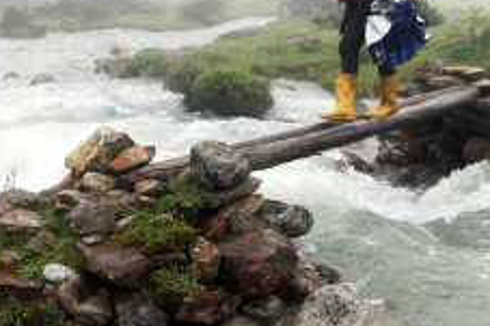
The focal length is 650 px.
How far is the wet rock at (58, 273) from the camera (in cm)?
681.4
